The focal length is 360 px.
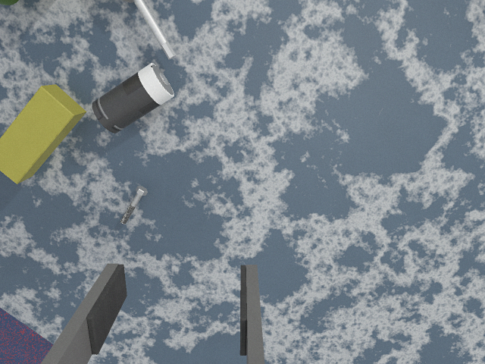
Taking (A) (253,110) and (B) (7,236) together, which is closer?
(A) (253,110)

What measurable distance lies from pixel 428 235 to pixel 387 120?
104mm

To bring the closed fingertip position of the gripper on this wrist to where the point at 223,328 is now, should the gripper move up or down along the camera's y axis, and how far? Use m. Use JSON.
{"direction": "down", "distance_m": 0.090}

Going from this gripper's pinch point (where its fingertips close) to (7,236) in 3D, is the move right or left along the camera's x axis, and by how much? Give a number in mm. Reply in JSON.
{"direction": "left", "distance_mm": 171}

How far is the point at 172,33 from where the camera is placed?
0.816 feet

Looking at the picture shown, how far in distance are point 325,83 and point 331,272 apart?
0.155m

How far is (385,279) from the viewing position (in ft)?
1.006

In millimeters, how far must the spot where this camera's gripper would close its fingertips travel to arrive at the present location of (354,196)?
177

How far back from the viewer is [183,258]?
30.3 cm

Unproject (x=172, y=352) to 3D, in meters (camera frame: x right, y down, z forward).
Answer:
(-0.064, 0.158, 0.334)

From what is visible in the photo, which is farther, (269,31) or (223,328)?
(223,328)

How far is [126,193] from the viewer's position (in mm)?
286

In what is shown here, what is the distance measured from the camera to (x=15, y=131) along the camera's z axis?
0.250m

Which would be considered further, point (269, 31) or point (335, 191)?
point (335, 191)

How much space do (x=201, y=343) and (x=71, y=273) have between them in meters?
0.131

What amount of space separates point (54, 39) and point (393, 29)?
234 mm

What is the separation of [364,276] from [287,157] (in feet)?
0.410

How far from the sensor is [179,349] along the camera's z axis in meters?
0.333

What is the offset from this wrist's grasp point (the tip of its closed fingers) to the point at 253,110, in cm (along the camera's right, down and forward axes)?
(3.3, -9.4, 11.3)

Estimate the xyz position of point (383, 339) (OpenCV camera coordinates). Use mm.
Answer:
(127, 142, 326)

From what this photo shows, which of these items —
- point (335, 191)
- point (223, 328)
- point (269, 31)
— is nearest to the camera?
point (269, 31)

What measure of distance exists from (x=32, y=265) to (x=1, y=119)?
124 millimetres

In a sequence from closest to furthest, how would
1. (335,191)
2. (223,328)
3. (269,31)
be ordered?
(269,31) < (335,191) < (223,328)

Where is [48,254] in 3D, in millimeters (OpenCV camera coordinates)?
(-164, 61, 304)

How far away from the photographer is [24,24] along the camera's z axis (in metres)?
0.248

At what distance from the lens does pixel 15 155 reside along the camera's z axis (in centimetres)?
25.6

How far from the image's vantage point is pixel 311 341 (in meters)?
0.328
